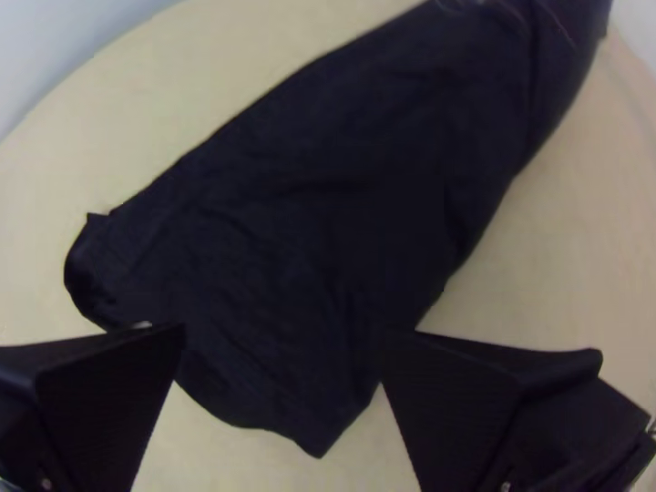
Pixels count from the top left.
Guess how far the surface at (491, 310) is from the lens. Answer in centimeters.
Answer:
Somewhere near 20.6 cm.
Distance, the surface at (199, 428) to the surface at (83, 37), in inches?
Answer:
They're about 20.1 in apart.
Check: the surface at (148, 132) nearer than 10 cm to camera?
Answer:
no
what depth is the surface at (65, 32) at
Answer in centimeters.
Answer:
Around 23.9 cm.
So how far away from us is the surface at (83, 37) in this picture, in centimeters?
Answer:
About 26.9 cm from the camera.
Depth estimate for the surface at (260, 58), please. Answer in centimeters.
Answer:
Somewhere near 25.9 cm.
